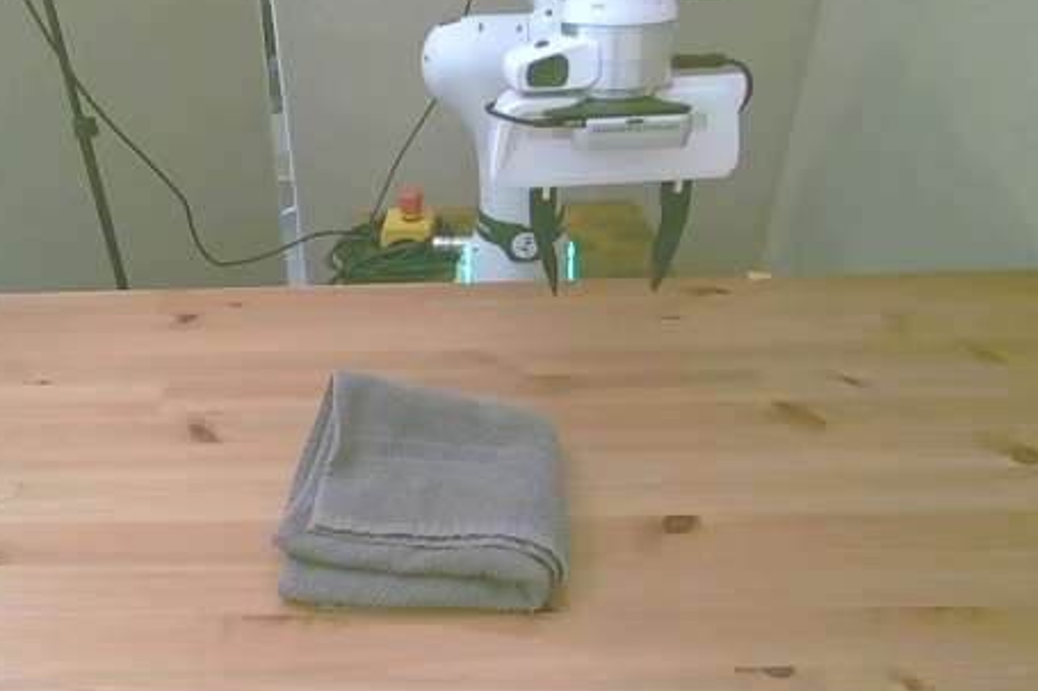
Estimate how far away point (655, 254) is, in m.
0.76
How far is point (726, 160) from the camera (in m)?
0.71
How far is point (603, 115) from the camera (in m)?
0.70
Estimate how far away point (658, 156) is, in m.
0.71
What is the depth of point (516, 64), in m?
0.68
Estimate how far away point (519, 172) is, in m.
0.72
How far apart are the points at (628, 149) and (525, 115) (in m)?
0.09
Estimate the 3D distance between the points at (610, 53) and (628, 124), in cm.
6.8
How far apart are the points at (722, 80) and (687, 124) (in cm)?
4.0
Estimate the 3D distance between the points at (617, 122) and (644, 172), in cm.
4.7
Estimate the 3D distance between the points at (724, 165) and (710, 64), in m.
0.08
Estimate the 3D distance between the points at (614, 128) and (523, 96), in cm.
8.0
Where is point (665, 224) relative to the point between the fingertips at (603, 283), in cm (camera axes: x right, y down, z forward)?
4.2, -4.6, -3.7
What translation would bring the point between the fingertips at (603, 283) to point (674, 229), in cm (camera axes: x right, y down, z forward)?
5.0, -4.3, -3.5
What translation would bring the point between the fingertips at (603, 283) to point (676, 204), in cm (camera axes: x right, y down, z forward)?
4.9, -6.2, -4.5
